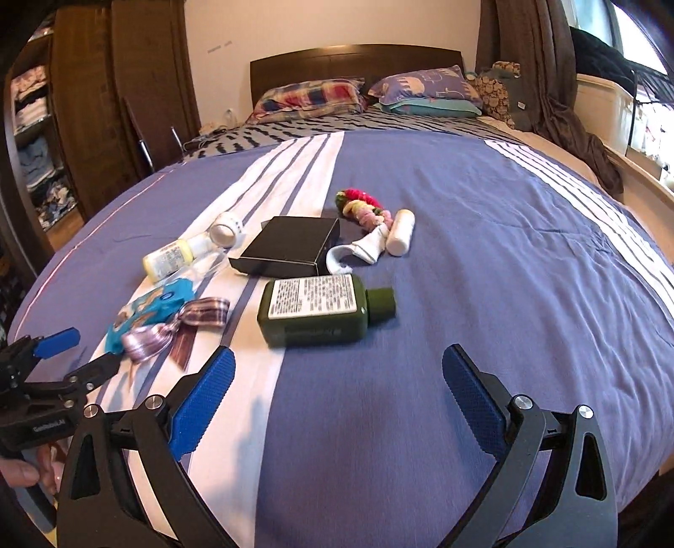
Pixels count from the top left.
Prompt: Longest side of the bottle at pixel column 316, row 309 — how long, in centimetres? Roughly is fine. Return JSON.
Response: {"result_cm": 8}

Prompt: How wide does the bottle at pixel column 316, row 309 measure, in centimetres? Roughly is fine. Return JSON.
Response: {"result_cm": 4}

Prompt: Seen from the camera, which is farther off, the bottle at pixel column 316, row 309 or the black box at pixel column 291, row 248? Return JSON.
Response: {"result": "black box"}

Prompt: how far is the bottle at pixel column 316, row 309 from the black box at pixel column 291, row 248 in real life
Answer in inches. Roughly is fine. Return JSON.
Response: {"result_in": 3}

